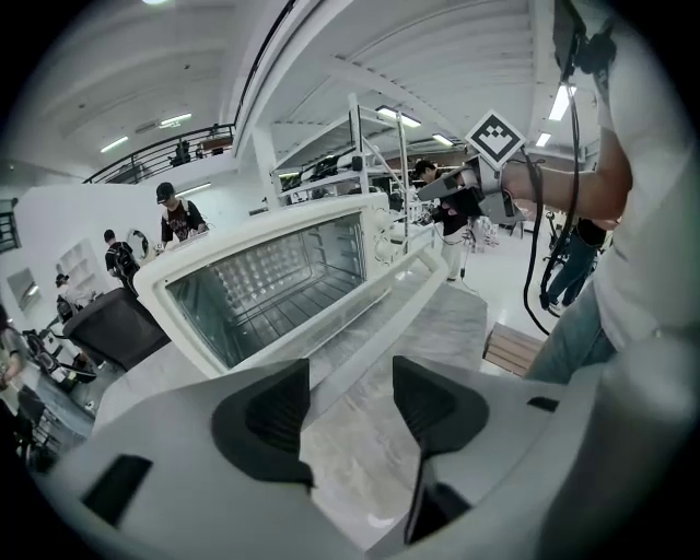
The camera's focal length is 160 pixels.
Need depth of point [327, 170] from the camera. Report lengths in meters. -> About 1.43 meters
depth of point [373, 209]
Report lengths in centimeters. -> About 30 centimeters
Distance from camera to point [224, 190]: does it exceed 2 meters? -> Yes
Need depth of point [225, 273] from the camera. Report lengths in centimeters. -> About 37 centimeters
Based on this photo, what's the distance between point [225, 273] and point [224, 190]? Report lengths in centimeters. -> About 549 centimeters
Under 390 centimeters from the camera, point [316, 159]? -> Yes
